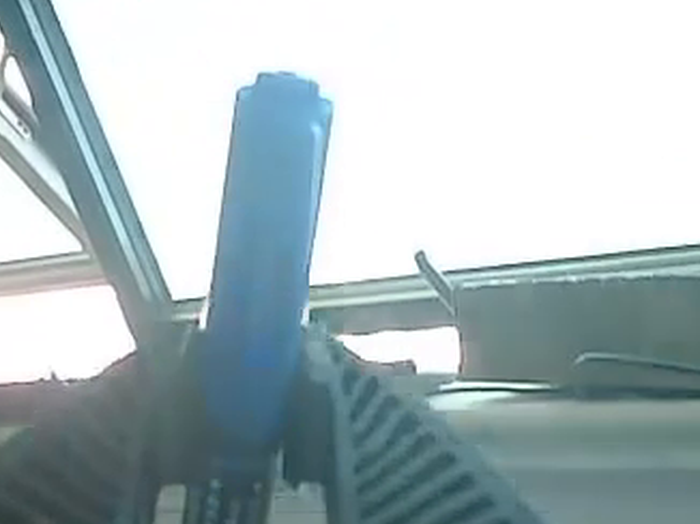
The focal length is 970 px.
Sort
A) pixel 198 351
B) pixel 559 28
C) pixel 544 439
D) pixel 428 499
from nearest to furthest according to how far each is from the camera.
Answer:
1. pixel 428 499
2. pixel 198 351
3. pixel 544 439
4. pixel 559 28

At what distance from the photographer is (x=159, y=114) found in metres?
0.994

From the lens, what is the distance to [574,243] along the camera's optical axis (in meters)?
0.880

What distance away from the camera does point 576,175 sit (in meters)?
0.858

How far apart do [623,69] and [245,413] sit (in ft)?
2.465

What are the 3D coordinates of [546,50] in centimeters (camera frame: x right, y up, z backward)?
(16.9, 18.2, -83.0)

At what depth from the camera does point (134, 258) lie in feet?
3.416

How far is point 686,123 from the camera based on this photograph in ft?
2.658

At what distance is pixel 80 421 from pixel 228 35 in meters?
0.865

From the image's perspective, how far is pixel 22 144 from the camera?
106.2 cm

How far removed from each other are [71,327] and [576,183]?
2.127 ft

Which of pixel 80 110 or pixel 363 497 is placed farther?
pixel 80 110

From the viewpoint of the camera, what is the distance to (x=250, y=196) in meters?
0.119

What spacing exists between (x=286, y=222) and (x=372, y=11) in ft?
2.577

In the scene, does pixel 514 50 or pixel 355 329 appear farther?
pixel 355 329

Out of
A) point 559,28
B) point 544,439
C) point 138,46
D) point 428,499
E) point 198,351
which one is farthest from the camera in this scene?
point 138,46

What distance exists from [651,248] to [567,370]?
1.285 feet

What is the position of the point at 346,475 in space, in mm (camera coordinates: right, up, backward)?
(0, -22, -102)

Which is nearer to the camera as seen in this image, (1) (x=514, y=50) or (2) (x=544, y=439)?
(2) (x=544, y=439)

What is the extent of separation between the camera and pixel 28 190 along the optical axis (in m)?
1.128

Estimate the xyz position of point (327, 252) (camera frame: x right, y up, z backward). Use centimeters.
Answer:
(-2.3, 1.0, -97.8)

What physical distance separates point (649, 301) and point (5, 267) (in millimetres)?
944

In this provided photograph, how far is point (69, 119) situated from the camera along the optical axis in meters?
0.994
